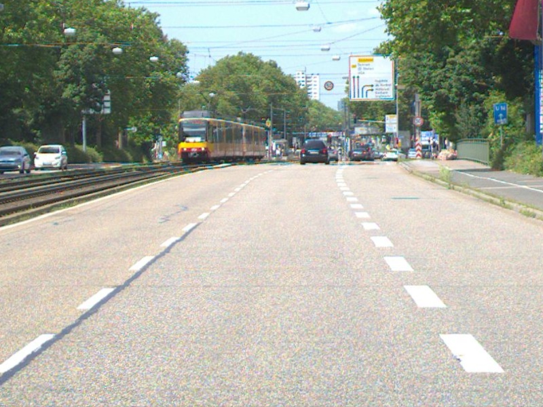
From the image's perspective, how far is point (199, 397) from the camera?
1321 centimetres

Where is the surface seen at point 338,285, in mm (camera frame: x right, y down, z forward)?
(647, 786, 22495)

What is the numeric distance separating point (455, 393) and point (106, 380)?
7.24ft

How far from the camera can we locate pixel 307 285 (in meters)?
22.6

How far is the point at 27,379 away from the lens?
14071 mm

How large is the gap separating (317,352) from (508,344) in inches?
60.6

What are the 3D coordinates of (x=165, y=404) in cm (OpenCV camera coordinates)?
(-59, 111, 1290)

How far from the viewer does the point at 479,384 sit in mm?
14069

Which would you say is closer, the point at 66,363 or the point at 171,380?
the point at 171,380

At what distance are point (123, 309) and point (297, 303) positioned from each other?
1612mm

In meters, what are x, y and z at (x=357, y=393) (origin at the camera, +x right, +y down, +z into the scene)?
(0.49, 1.08, 13.34)

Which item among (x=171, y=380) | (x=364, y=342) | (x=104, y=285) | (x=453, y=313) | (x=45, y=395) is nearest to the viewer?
(x=45, y=395)

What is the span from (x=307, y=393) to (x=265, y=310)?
6152 mm

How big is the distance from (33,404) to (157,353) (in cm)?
284

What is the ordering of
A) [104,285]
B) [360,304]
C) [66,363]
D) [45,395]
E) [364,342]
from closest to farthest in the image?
[45,395] < [66,363] < [364,342] < [360,304] < [104,285]

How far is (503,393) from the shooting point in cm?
1334

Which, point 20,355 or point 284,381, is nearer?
point 284,381

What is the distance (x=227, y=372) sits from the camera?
1456 centimetres

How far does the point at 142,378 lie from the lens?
14.1 meters

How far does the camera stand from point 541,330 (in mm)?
17723

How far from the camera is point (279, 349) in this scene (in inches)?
635

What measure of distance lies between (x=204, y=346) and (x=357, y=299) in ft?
14.9
